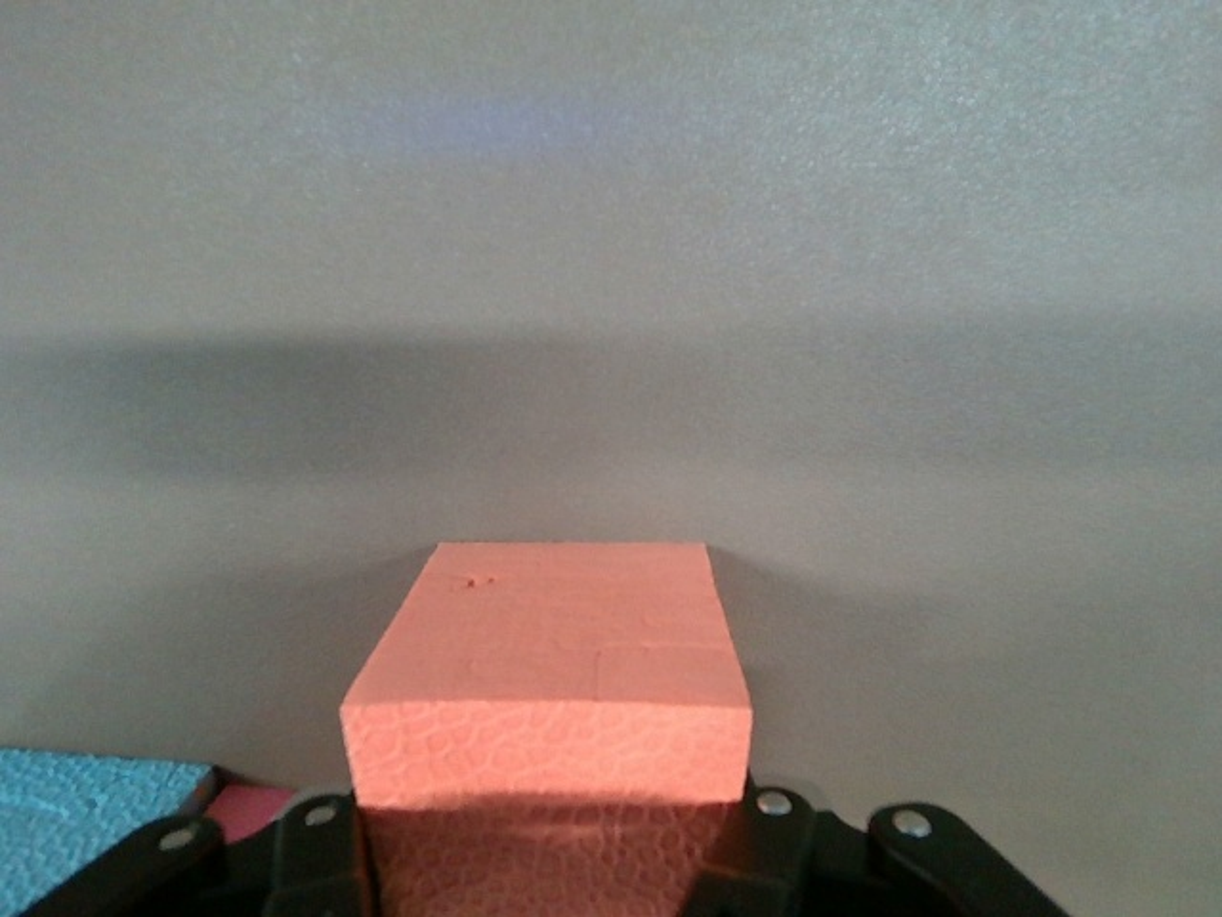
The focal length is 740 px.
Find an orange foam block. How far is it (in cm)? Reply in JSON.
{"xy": [545, 715], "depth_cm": 10.4}
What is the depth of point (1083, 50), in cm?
13.2
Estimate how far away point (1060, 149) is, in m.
0.137
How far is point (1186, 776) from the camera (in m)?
0.172
